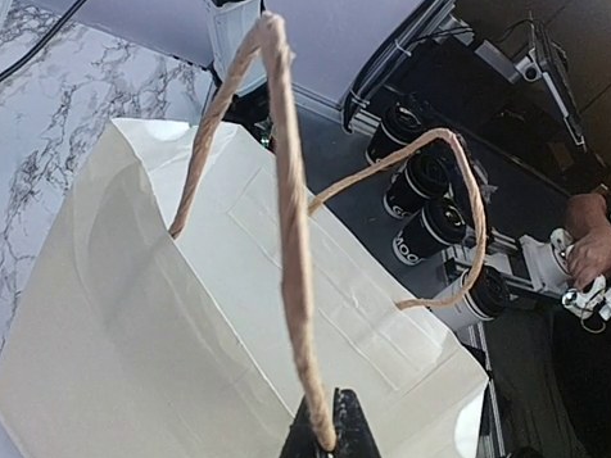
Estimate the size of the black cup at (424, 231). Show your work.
True span ≈ 13.2 cm
Opposite edges: (393, 248), (459, 213)
Apparent span = sqrt((459 - 393)^2 + (248 - 213)^2) = 75 px
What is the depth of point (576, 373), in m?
0.79
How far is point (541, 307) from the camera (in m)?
0.91
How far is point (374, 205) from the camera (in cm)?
79.5
